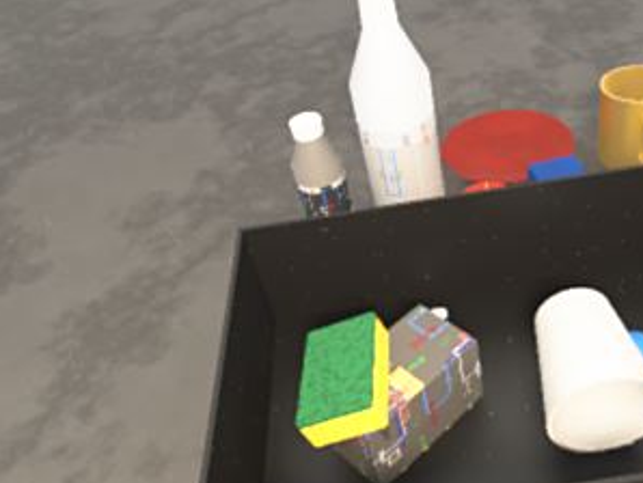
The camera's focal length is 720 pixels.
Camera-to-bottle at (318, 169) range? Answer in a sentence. Looking through the camera, the bottle at (318, 169) is about 0.717 metres away.
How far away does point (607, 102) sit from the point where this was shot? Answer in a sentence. Measured from the camera, point (607, 102) is 0.755 metres away.
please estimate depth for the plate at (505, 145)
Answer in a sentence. The plate at (505, 145) has a depth from the camera of 0.872 metres.
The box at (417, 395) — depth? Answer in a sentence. From the lens, the box at (417, 395) is about 0.532 metres away.
